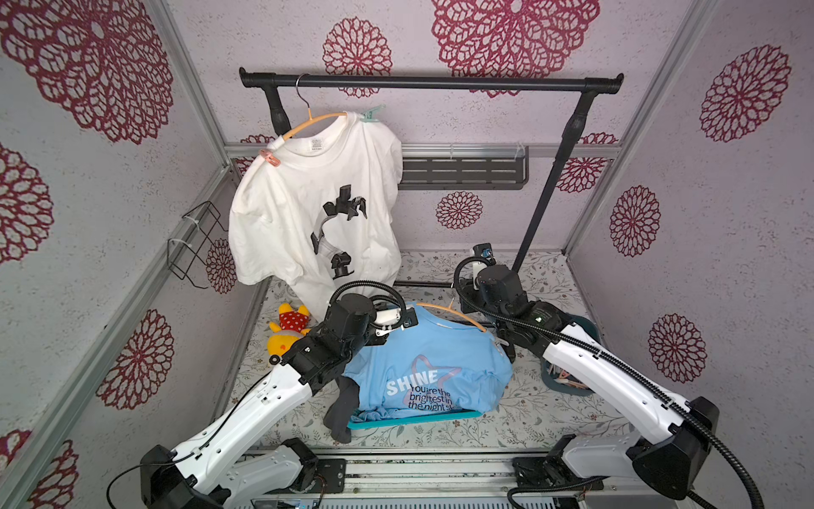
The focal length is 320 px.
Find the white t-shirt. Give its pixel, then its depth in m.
(313, 216), 0.737 m
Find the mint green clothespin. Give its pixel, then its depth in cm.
(368, 117), 68.3 cm
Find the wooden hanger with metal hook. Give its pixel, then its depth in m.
(312, 119), 0.612 m
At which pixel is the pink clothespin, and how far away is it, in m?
(271, 159), 0.581 m
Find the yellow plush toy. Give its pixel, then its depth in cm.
(291, 322), 95.8 cm
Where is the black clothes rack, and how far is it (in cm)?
(270, 82), 55.7 cm
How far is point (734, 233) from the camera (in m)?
0.654
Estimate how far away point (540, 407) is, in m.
0.862
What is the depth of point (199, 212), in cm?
81.7
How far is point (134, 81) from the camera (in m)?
0.654
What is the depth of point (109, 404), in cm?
60.1
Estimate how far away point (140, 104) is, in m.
0.669
